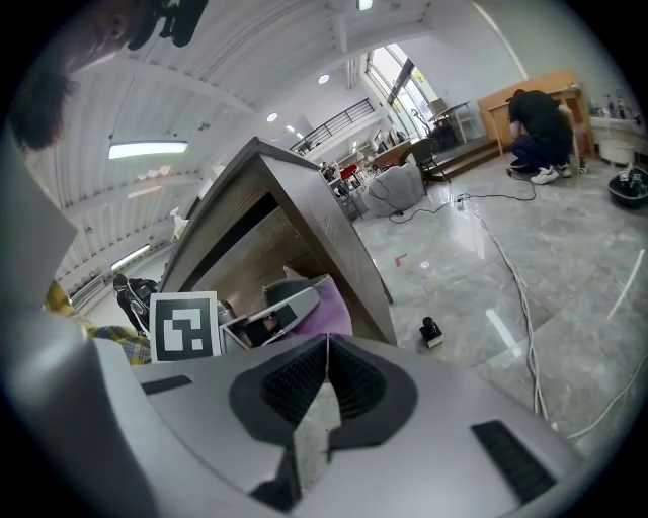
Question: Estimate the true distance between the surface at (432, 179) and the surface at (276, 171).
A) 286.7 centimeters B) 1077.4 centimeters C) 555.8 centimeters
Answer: A

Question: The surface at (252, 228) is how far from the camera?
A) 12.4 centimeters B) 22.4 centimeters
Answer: B

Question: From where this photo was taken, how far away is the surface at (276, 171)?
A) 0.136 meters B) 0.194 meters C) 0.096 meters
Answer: B

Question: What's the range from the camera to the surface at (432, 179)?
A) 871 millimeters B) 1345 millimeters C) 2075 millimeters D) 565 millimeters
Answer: C

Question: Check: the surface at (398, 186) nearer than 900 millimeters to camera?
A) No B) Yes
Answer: A

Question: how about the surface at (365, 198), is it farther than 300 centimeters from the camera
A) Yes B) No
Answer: B

